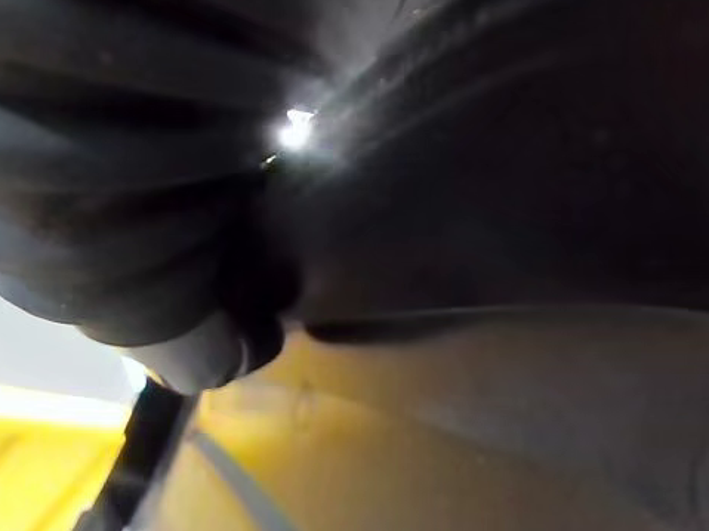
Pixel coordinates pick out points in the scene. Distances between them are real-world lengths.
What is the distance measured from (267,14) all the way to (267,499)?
8.7cm

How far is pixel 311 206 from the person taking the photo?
74 mm

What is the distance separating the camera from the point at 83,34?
0.148ft

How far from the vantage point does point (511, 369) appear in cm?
6.4

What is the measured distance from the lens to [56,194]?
0.058 meters

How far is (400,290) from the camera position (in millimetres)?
71

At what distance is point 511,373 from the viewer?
0.063 m

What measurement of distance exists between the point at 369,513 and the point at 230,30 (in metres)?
0.072

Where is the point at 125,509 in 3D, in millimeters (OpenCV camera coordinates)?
(-83, 88, 155)

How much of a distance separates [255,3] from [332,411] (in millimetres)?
67

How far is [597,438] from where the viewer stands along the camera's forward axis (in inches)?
2.15

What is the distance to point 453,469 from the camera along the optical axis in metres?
0.065

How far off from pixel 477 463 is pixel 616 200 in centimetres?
4.0

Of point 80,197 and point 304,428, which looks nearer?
point 80,197

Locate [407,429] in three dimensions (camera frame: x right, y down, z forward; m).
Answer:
(0.009, 0.027, 0.072)

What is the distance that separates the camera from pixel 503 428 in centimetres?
6.2

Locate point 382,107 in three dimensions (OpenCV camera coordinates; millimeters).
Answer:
(4, -23, 67)

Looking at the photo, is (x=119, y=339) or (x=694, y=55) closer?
(x=694, y=55)

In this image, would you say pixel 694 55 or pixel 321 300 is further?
pixel 321 300

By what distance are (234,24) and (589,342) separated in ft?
0.193
